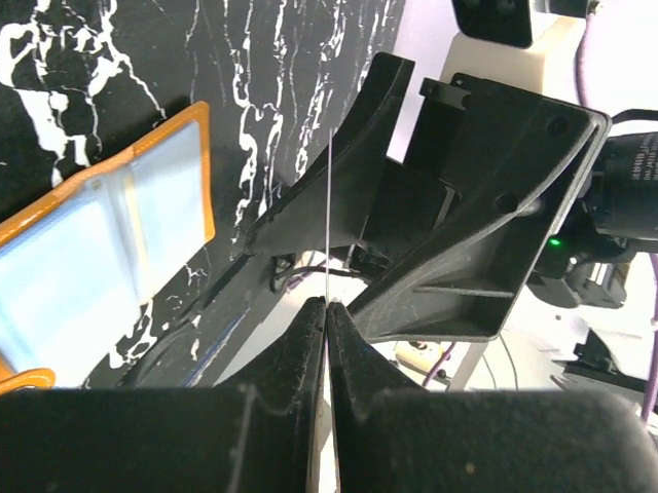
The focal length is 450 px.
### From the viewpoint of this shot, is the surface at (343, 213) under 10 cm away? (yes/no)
No

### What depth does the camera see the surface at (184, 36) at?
21.9 cm

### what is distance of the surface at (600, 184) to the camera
22.6 cm

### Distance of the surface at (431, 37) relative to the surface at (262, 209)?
40.8 cm

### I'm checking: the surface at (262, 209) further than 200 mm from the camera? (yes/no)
Yes

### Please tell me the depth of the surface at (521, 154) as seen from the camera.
16.7 cm

